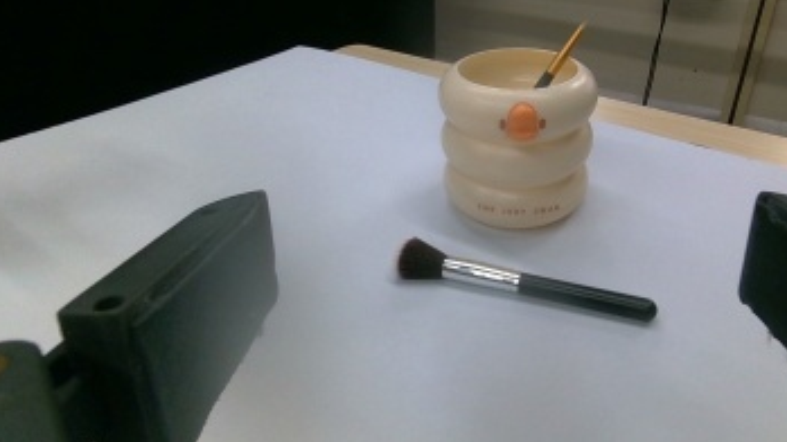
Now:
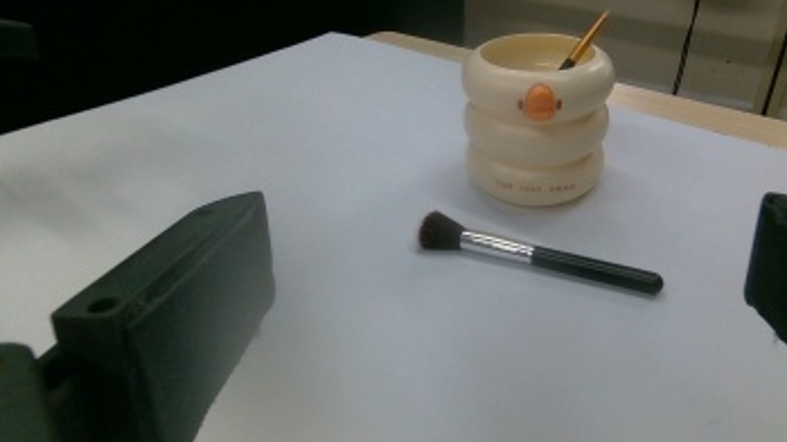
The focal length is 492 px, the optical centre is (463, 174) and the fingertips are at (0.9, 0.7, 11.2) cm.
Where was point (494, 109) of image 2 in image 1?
[475, 129]
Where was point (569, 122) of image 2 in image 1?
[552, 142]
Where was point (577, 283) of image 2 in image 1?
[568, 311]
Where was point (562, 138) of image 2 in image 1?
[545, 158]
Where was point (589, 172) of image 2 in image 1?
[573, 192]
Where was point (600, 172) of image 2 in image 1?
[584, 192]
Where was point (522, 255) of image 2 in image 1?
[508, 284]
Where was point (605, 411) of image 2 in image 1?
out of view
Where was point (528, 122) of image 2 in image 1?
[511, 143]
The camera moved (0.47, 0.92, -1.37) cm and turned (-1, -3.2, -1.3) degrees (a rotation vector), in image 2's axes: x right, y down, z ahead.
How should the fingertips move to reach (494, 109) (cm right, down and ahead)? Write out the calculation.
In image 1: (475, 129)
Lens distortion: small
Corrected for the turn = (475, 129) rotated by (1, 3.2, 1.3) degrees = (504, 121)
Parallax in y = 121 - 109 = 12 px
Pixels from centre = 121 - 174 = -53 px
Depth = (focal length * move down - pixels from centre * move ahead) / parallax = (492 * 0.92 - (-53) * (-1.37)) / 12 = (452.64 - 72.61) / 12 = 380.03 / 12 = 31.7 cm
Right of the camera = (x - centre x) * depth / focal length = (494 - 463) * 31.7 / 492 = 2.0 cm
Down from the camera = (y - centre y) * depth / focal length = (109 - 174) * 31.7 / 492 = -4.2 cm
Offset = (right, down, depth) - fingertips = (2.0, -4.2, 31.7) - (0.9, 0.7, 11.2) = (1.1, -4.9, 20.5) cm
If I closed now, would that point be between the fingertips? no
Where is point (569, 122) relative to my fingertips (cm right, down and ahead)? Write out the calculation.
In image 1: (552, 142)
Lens distortion: small
Corrected for the turn = (552, 142) rotated by (1, 3.2, 1.3) degrees = (582, 135)
Parallax in x = 582 - 569 = 13 px
Pixels from centre = 582 - 463 = 119 px
Depth = (focal length * move right - pixels from centre * move ahead) / parallax = (492 * 0.47 - 119 * (-1.37)) / 13 = (231.24 - (-163.03)) / 13 = 394.27 / 13 = 30.3 cm
Right of the camera = (x - centre x) * depth / focal length = (569 - 463) * 30.3 / 492 = 6.5 cm
Down from the camera = (y - centre y) * depth / focal length = (122 - 174) * 30.3 / 492 = -3.2 cm
Offset = (right, down, depth) - fingertips = (6.5, -3.2, 30.3) - (0.9, 0.7, 11.2) = (5.6, -3.9, 19.1) cm
If I closed now, would that point be between the fingertips? no
